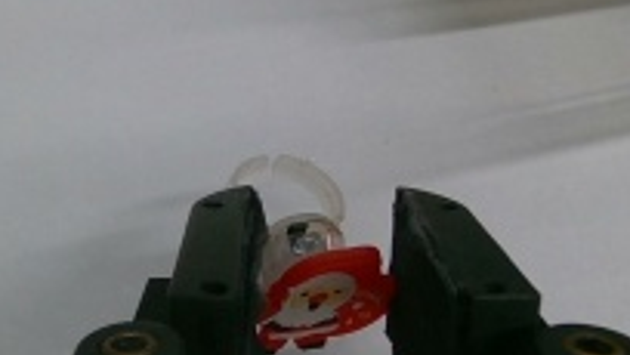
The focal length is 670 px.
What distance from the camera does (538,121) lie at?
0.582 ft

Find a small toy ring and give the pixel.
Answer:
(325, 294)

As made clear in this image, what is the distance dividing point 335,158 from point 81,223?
0.192 feet

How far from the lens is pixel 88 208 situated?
136 millimetres

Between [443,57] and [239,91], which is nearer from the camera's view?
[239,91]

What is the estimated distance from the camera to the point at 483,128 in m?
0.172

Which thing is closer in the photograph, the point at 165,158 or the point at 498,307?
the point at 498,307

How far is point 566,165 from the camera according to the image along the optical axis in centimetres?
17.3

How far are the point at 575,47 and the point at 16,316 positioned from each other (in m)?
0.160

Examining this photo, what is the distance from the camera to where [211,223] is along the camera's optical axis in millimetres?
97

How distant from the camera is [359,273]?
97mm

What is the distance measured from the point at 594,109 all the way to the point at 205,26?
4.10 inches

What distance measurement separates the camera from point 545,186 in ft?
0.550

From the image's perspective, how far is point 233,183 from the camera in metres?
0.145

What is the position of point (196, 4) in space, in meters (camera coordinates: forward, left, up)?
(0.170, 0.030, 0.043)

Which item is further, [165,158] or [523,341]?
[165,158]

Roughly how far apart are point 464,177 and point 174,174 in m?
0.069

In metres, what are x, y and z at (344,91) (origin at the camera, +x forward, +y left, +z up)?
(0.167, -0.007, 0.021)
